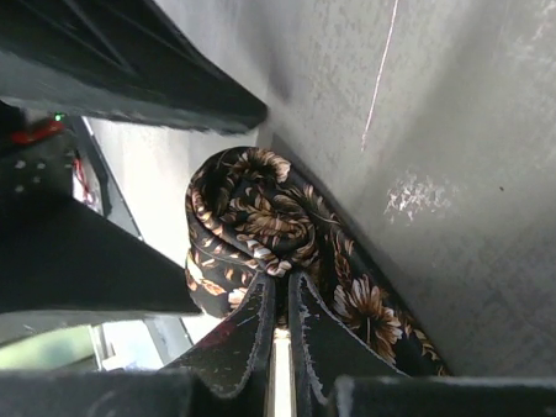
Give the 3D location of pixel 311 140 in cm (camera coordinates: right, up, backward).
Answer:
(1.0, 1.9, -13.8)

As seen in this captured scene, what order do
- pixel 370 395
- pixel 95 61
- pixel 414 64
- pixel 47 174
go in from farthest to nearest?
pixel 47 174 > pixel 95 61 > pixel 414 64 > pixel 370 395

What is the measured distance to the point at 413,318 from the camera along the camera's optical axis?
12.0 centimetres

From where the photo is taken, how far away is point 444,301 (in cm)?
10.9

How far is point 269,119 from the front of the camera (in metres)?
0.156

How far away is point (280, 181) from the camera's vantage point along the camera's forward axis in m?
0.149

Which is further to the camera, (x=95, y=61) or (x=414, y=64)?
(x=95, y=61)

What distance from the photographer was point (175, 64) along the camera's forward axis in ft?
0.430

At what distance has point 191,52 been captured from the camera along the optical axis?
0.137 metres

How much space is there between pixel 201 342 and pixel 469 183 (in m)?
0.060

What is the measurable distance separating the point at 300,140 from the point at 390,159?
0.038m

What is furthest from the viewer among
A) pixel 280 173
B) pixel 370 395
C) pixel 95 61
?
pixel 280 173

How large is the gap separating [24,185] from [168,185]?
10.3 centimetres

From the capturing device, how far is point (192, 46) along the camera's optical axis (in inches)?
5.48

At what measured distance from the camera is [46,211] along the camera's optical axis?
204mm

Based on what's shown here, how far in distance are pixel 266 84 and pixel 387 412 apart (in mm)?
130

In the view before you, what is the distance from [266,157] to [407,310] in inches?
2.49

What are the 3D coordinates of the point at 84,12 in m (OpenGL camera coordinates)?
(-0.052, 0.052, -0.131)

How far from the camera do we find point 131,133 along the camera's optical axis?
32.6 cm

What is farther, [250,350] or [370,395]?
[250,350]

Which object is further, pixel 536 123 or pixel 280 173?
pixel 280 173

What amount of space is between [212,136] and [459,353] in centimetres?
13.1

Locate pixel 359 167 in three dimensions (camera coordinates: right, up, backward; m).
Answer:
(0.021, 0.010, -0.122)
